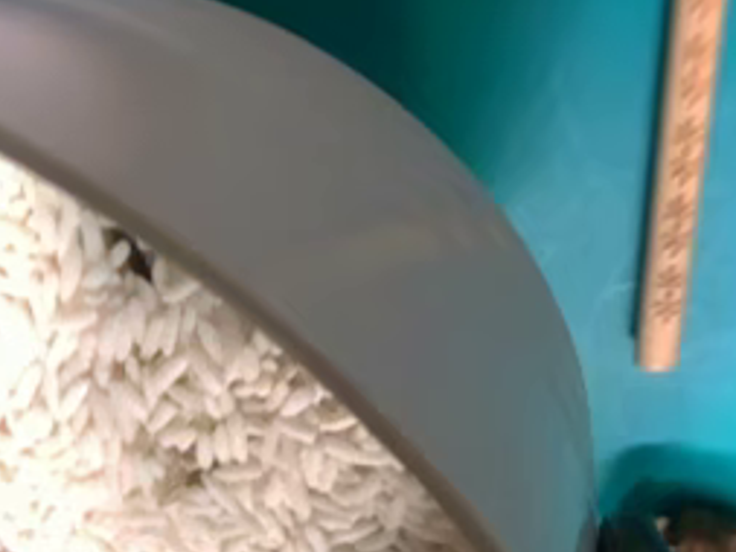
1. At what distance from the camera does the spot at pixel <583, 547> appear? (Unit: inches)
3.1 inches
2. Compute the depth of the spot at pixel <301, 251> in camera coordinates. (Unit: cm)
6.9 centimetres
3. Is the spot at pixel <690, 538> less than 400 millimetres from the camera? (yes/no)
yes
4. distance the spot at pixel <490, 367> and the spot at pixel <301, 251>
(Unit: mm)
20 millimetres
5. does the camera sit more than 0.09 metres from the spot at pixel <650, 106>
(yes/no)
yes
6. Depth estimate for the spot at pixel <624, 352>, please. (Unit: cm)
16.1 centimetres
